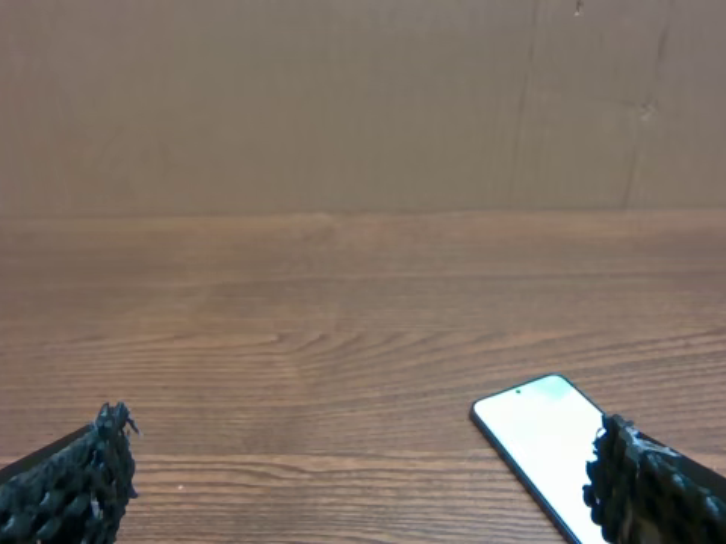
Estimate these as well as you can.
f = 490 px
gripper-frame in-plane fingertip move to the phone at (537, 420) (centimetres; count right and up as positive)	[10.8, -15.0]
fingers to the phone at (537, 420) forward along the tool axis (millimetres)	168
